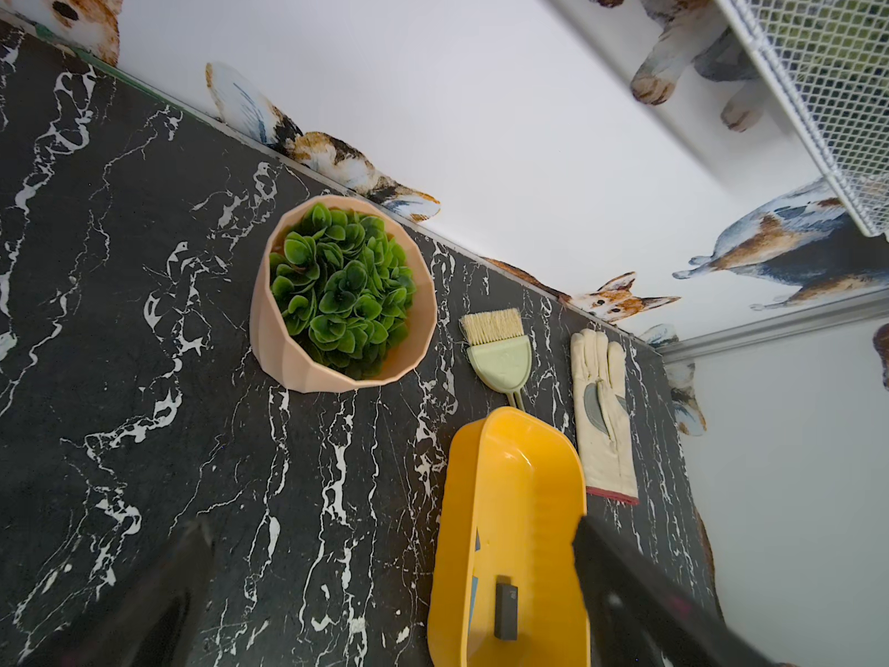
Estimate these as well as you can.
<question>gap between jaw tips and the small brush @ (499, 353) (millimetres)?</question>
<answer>Roughly 422 millimeters</answer>
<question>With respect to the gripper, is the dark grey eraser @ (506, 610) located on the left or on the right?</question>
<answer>Right</answer>
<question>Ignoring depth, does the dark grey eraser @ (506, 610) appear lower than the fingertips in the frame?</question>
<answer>Yes</answer>
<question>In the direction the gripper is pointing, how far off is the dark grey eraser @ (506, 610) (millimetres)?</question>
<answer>Roughly 152 millimeters</answer>
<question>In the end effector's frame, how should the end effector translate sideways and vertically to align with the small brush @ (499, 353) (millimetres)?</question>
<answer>Right by 135 millimeters and down by 165 millimeters</answer>
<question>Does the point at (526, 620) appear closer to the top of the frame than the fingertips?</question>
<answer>No</answer>
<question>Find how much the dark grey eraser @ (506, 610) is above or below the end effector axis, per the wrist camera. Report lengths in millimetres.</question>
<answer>Down by 320 millimeters</answer>
